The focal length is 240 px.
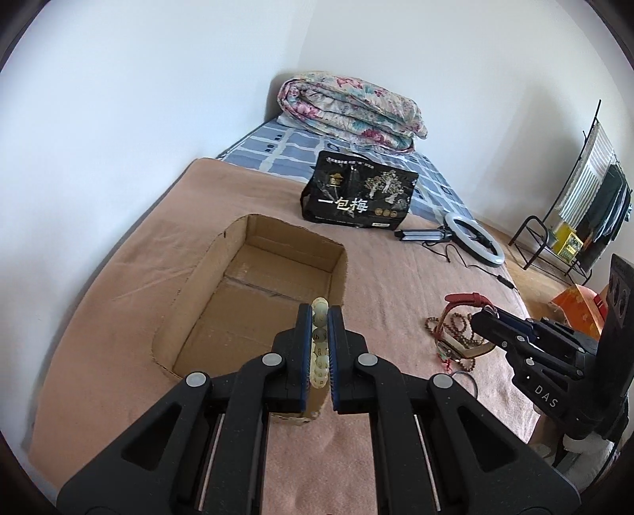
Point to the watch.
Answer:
(464,299)

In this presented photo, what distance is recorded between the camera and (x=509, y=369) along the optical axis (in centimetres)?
32.9

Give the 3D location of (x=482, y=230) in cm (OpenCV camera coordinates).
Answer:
(60.0, -7.0, 74.4)

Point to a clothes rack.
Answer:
[575,222]

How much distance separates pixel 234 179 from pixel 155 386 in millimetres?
463

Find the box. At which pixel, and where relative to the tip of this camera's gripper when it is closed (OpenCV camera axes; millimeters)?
(198, 285), offset (-143, 8, 137)

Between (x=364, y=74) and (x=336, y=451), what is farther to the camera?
(x=364, y=74)

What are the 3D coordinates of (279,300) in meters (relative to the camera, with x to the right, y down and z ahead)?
(-0.054, 0.070, 0.330)

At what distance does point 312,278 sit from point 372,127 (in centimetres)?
97.7

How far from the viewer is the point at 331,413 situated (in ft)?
0.78

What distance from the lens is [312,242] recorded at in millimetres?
371

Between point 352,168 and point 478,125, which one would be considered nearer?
point 352,168

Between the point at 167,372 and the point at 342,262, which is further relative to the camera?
the point at 342,262

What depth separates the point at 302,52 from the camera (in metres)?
1.15

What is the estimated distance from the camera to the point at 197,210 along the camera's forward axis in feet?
1.38

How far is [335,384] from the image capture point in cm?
6.8

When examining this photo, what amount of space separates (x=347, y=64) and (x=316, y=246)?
1.42 meters

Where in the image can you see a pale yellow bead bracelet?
(319, 345)

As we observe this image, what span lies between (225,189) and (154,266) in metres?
0.25

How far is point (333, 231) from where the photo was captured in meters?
0.50

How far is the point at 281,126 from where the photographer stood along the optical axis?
1029 millimetres
